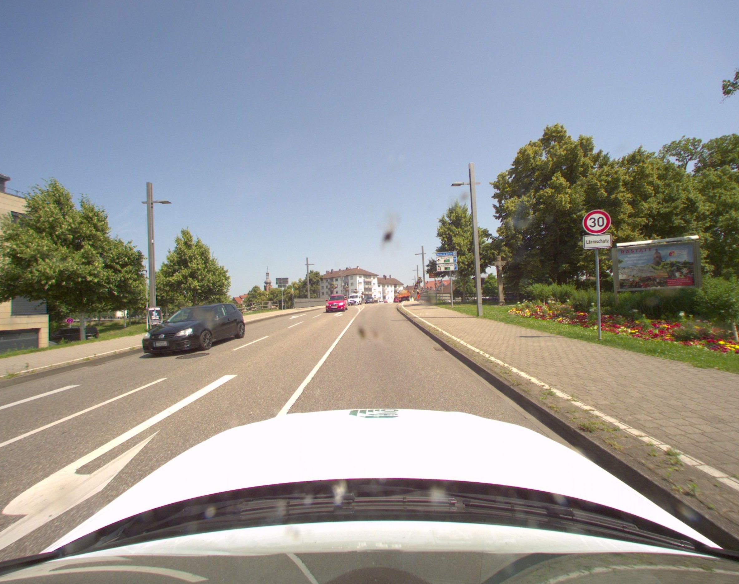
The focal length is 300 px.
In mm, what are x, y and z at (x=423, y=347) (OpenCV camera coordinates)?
(1535, 1571, 8603)

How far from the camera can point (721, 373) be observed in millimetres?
4354

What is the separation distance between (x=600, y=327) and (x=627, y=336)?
1.64 meters

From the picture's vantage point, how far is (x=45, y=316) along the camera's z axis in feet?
73.1

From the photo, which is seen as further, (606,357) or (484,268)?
(484,268)

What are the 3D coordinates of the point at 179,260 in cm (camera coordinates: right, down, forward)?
(-1408, -233, 2243)

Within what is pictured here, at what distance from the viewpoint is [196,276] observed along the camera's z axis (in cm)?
2153

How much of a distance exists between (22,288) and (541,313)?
23.6 meters

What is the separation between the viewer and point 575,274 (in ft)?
89.9

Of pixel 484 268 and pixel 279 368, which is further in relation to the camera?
pixel 484 268

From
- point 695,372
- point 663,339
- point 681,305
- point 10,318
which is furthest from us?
point 10,318

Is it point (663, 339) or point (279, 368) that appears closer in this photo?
point (279, 368)

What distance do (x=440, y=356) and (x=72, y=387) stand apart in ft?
25.5

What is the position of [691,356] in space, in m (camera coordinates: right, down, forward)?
(5.66, 1.13, 5.30)

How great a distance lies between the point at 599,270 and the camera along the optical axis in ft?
86.1

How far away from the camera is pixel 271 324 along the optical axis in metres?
18.0

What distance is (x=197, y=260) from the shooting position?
22.5 metres

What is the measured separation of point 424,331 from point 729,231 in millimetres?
32782

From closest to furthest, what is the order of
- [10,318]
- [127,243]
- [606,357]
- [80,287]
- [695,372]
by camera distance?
[695,372] < [606,357] < [80,287] < [127,243] < [10,318]

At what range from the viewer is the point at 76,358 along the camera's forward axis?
29.6 feet

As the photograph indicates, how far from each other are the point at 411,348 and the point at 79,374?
27.6ft

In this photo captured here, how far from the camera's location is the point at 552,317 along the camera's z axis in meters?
12.3

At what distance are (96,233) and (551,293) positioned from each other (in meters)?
24.3
